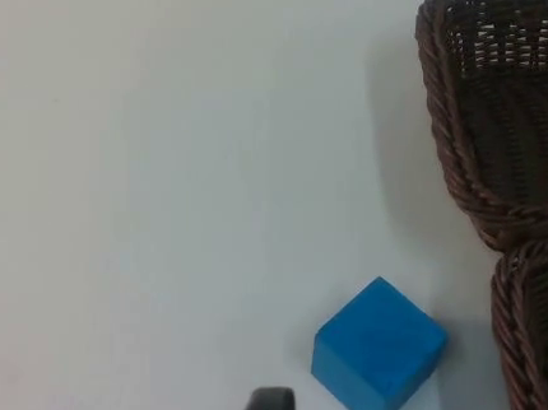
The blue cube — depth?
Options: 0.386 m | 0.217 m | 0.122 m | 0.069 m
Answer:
0.386 m
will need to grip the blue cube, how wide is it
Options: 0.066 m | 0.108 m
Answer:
0.066 m
